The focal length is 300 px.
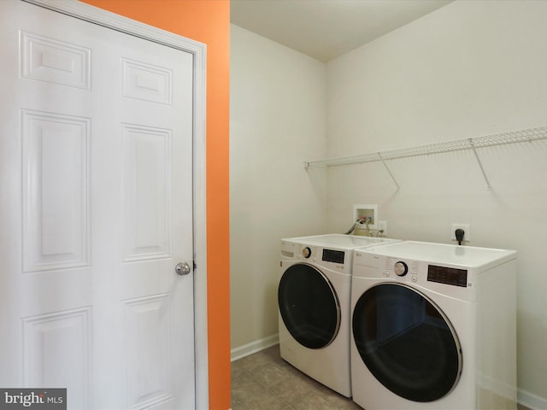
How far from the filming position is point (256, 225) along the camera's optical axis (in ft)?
7.87

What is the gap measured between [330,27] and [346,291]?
1963 mm

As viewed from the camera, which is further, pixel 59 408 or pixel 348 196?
pixel 348 196

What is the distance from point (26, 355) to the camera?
3.56ft

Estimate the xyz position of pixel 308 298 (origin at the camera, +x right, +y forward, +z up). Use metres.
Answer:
(0.23, 1.95, -0.62)

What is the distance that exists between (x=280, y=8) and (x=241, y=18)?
0.31 metres

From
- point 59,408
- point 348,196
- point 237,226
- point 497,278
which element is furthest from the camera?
point 348,196

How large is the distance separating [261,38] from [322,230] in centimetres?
176

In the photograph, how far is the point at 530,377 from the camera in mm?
1709

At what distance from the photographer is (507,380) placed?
1517 millimetres

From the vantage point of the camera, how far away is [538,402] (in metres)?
1.67

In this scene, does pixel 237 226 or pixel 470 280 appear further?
pixel 237 226

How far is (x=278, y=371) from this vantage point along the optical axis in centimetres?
210

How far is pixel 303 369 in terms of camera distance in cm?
200

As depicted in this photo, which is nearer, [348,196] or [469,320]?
[469,320]

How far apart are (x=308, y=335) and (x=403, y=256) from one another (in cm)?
87

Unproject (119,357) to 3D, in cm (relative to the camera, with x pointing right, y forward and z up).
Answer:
(-66, 126, -65)

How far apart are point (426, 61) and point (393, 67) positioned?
0.26 m

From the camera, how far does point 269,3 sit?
2014mm

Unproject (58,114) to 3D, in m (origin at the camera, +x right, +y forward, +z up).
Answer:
(-0.82, 1.13, 0.35)

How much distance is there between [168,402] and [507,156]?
2.30 meters

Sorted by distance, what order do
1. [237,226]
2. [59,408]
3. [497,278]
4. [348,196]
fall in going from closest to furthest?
[59,408] → [497,278] → [237,226] → [348,196]

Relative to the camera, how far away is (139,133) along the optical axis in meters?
1.31
